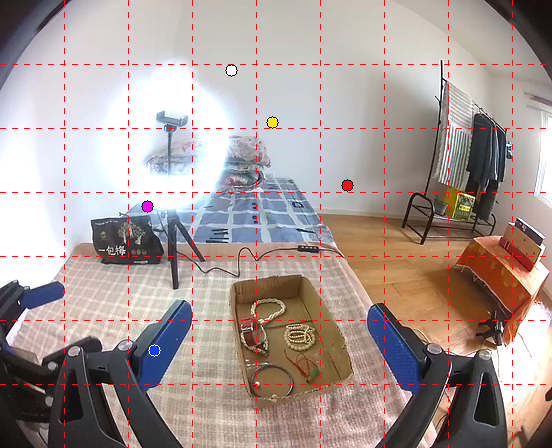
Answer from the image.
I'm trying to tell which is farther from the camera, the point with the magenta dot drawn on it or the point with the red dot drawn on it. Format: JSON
{"value": "point with the red dot drawn on it"}

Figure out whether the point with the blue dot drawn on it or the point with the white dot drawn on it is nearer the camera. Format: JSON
{"value": "point with the blue dot drawn on it"}

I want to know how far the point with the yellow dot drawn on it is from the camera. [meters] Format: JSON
{"value_m": 1.453}

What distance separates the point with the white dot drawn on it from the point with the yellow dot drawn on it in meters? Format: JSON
{"value_m": 0.554}

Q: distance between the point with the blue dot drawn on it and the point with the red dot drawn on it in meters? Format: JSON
{"value_m": 1.903}

